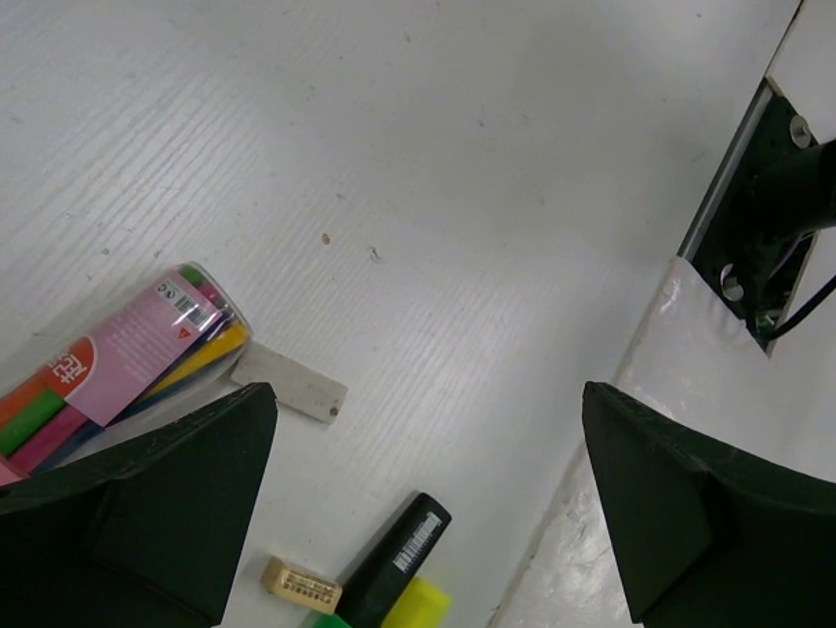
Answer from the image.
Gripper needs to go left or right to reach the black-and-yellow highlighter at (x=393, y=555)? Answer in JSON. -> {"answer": "left"}
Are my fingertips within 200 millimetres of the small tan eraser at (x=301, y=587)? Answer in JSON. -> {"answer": true}
